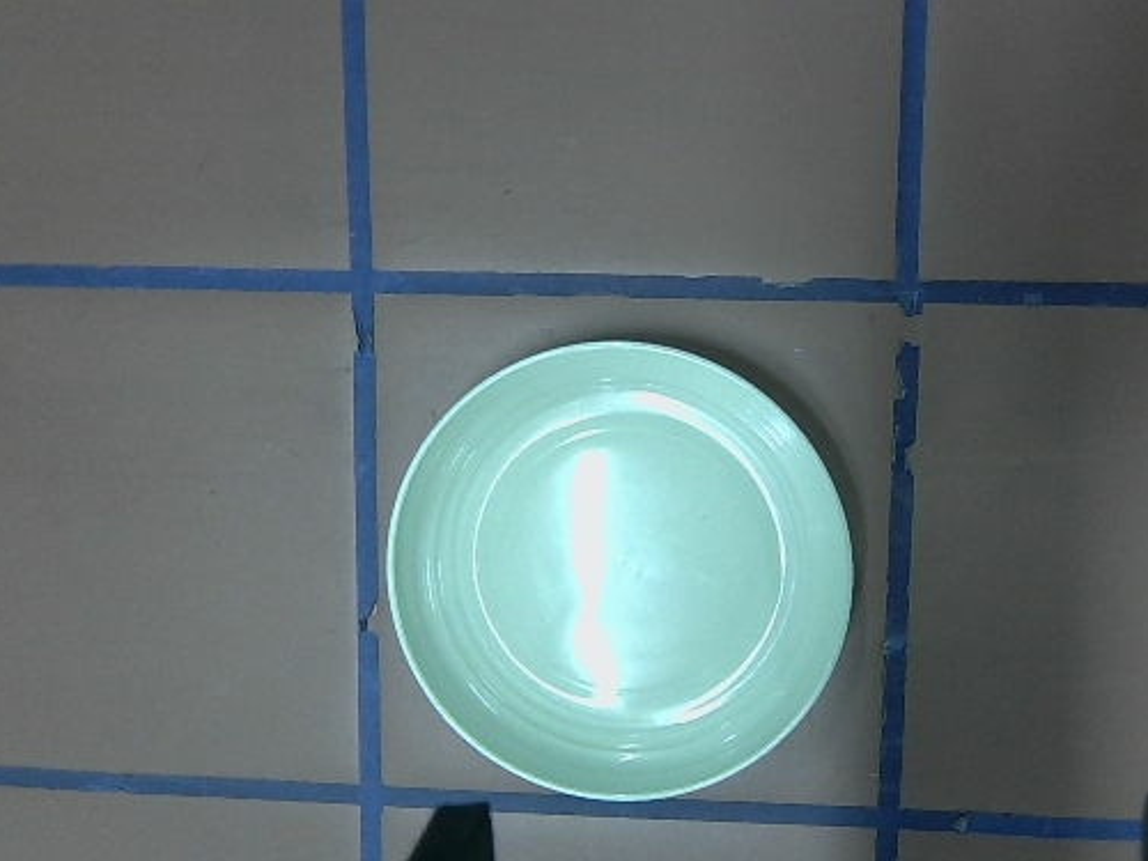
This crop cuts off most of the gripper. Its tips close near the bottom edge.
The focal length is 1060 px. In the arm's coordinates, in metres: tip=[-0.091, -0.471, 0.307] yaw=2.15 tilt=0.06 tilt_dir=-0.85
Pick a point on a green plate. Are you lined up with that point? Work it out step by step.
Green plate: pixel (618, 568)
Spot straight below the gripper: (796, 491)
Gap right in the image ≈ -0.081 m
Gap up in the image ≈ -0.036 m
Image right, in the arm's axes = (cos(yaw), sin(yaw)) = (cos(2.15), sin(2.15)) = (-0.547, 0.837)
Image up, in the arm's axes = (-sin(yaw), cos(yaw)) = (-0.837, -0.547)
Move = gap right * image right + gap up * image up = -0.081 * (-0.547, 0.837) + (-0.036) * (-0.837, -0.547) = (0.074, -0.048) m
Target = tip + move = (-0.091, -0.471) + (0.074, -0.048) = (-0.017, -0.519) m
Length of the move = sqrt(0.074^2 + (-0.048)^2) = 0.088 m
Lined up (within 0.02 m)? 0.088 >= 0.02, so no
